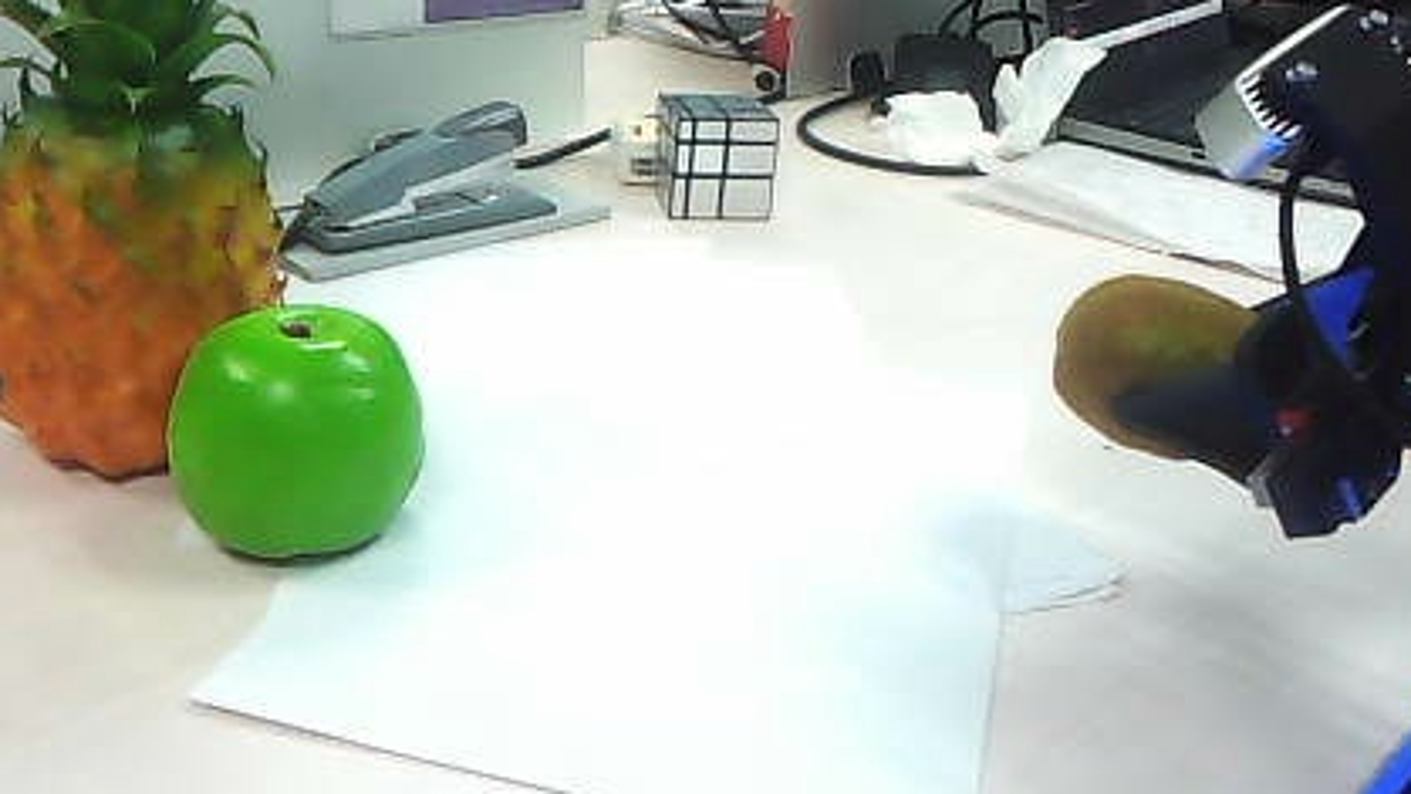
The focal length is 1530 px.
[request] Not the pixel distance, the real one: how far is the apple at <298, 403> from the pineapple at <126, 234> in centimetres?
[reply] 8.4 cm.
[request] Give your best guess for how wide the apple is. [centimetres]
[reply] 7.6 cm.
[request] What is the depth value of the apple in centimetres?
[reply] 46.1 cm.
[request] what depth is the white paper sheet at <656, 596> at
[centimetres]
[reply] 47.7 cm.
